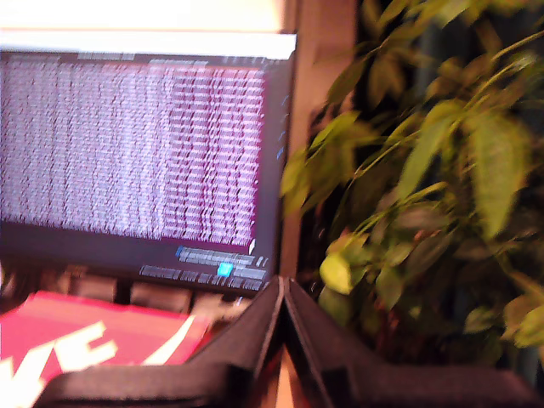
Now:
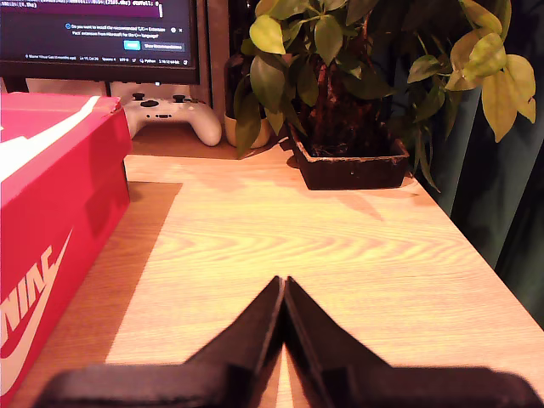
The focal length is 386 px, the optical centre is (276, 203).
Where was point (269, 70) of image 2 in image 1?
[335, 304]
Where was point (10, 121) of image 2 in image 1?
[122, 347]
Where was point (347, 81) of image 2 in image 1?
[407, 317]
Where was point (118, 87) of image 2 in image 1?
hidden
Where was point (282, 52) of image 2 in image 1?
[347, 292]
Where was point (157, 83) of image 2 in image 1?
[238, 302]
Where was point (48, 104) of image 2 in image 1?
[151, 328]
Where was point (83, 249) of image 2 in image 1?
out of view
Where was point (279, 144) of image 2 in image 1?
hidden
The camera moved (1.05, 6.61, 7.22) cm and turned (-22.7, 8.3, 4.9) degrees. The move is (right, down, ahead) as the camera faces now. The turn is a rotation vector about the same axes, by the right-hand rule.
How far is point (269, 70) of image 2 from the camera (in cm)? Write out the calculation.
In image 1: (335, 304)
Lens distortion: small
Corrected for the turn = (335, 304) rotated by (22.7, -8.3, -4.9) degrees = (279, 145)
Shift in y = 145 - 70 = 75 px
Pixels from centre = 145 - 203 = -58 px
Depth = (focal length × move down - pixels from centre × move ahead) / shift = (386 × 6.61 - (-58) × 7.22) / 75 = (2551.46 - (-418.76)) / 75 = 2970.22 / 75 = 39.6 cm
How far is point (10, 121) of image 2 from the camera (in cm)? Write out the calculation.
In image 1: (122, 347)
Lens distortion: small
Corrected for the turn = (122, 347) rotated by (22.7, -8.3, -4.9) degrees = (73, 207)
Shift in y = 207 - 121 = 86 px
Pixels from centre = 207 - 203 = 4 px
Depth = (focal length × move down - pixels from centre × move ahead) / shift = (386 × 6.61 - 4 × 7.22) / 86 = (2551.46 - 28.88) / 86 = 2522.58 / 86 = 29.3 cm
